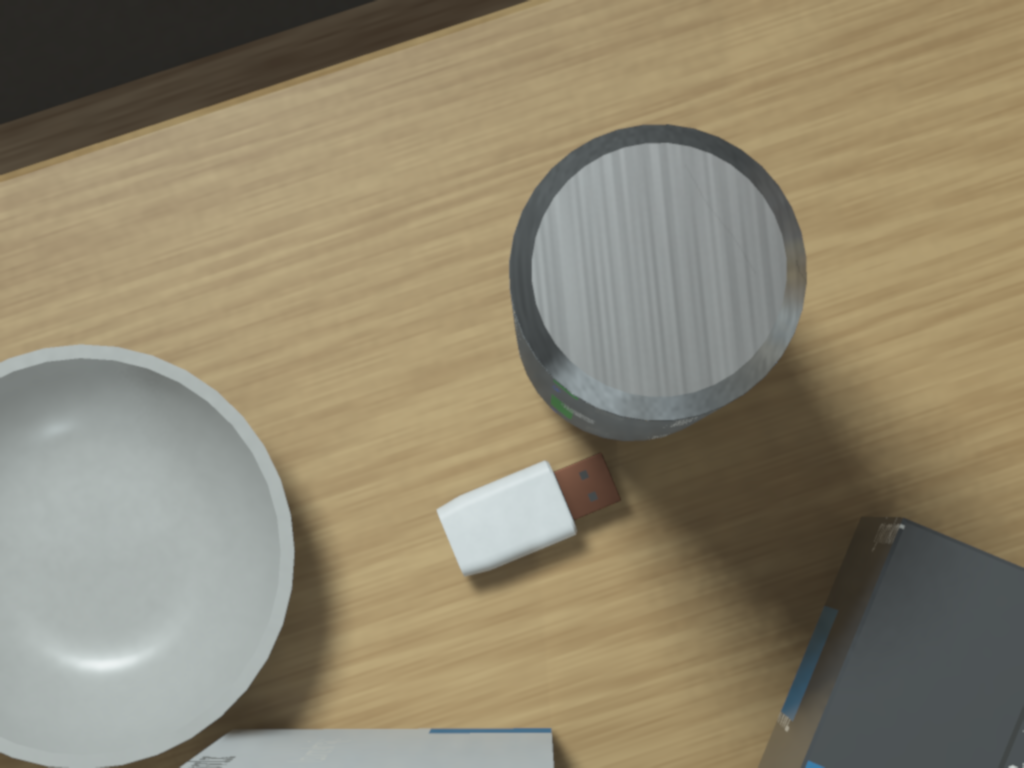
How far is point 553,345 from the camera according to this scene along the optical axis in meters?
0.43

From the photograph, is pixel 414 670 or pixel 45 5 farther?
pixel 45 5

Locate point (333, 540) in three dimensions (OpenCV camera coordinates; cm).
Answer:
(-4.1, 3.6, 56.4)

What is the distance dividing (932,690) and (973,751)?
0.01 m

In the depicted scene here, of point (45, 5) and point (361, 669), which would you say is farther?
point (45, 5)

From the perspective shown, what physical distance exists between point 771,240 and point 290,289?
0.546 ft

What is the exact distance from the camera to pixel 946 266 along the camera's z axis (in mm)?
566

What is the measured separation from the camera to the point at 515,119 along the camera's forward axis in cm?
56.9

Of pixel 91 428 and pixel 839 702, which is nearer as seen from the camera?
pixel 839 702

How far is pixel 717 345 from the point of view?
431 mm

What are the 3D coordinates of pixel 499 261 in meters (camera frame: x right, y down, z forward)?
(-0.003, -0.028, 0.567)

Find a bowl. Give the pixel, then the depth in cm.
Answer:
(129, 556), 56.0 cm

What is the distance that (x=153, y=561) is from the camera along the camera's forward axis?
56.0 centimetres

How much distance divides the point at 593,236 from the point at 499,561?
0.14 meters

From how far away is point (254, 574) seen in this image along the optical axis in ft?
1.81

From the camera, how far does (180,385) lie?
54.2 cm

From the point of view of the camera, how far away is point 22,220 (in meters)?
0.57
